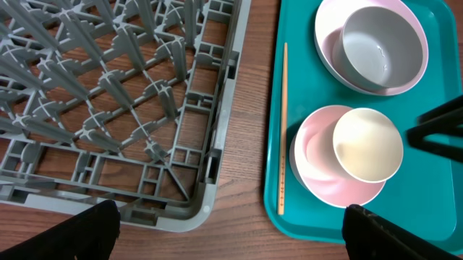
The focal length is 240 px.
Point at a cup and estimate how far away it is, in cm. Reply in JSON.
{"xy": [380, 61], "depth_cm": 36.1}
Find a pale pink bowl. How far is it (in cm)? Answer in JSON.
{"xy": [341, 191], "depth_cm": 27.5}
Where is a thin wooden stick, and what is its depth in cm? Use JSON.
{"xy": [285, 57], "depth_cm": 33.6}
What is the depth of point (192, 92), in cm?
28.5
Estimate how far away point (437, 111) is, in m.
0.212
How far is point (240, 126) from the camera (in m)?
0.311
